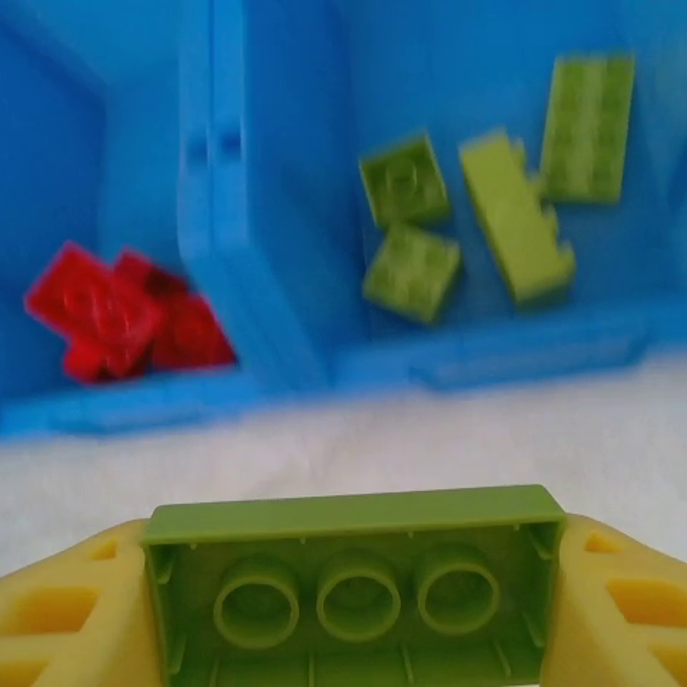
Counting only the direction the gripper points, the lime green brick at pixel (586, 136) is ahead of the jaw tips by 18 cm.
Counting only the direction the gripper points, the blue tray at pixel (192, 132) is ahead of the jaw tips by 11 cm.
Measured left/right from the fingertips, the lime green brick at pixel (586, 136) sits 10 cm right.
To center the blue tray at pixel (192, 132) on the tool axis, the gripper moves 5 cm left and 6 cm up.
